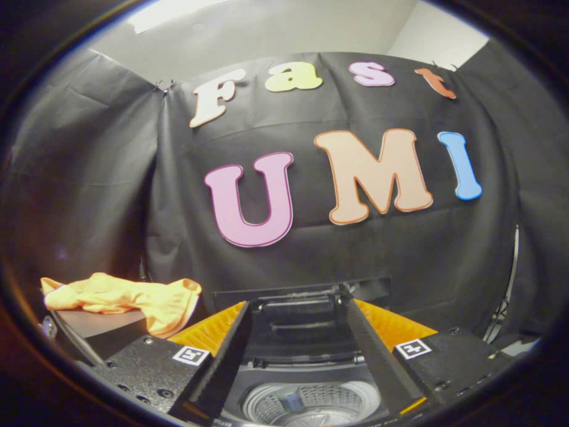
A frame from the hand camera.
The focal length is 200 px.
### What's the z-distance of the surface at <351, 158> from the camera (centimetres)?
Its depth is about 58.7 cm.

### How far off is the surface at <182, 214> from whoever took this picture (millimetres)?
The camera is 680 mm from the surface at <182, 214>.

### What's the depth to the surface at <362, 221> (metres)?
Estimated at 0.576 m.

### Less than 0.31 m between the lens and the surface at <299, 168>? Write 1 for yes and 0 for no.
0

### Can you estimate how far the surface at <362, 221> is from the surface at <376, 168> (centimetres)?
~19.6 cm

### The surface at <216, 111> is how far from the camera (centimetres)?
The depth is 69.8 cm.

